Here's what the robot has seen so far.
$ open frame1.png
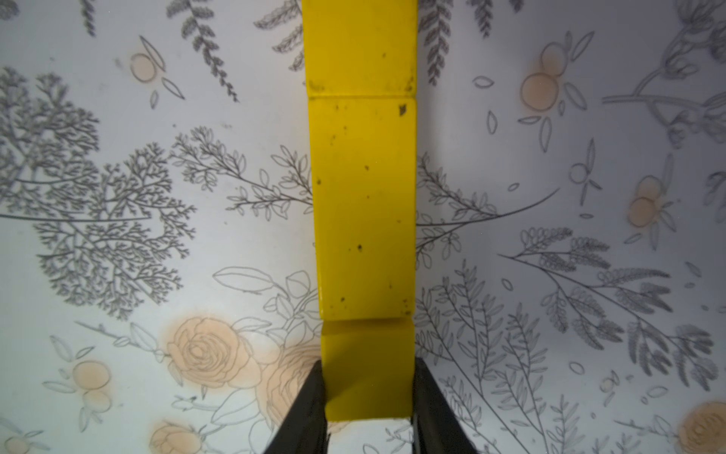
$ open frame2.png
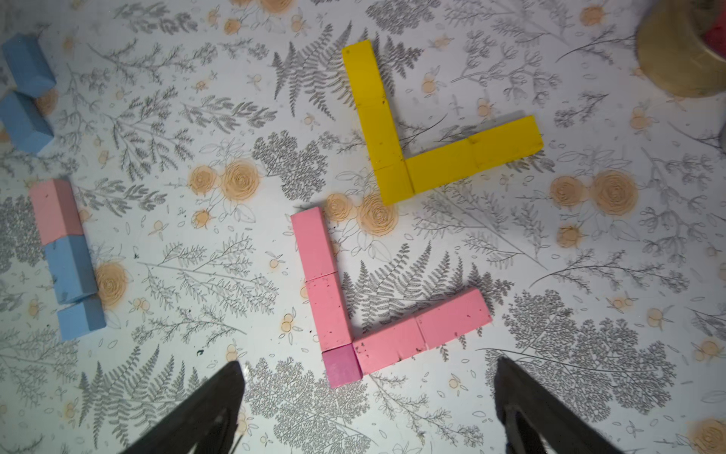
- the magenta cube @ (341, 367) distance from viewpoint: 22.9 centimeters
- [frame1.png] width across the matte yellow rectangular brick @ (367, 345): 2.9 centimeters
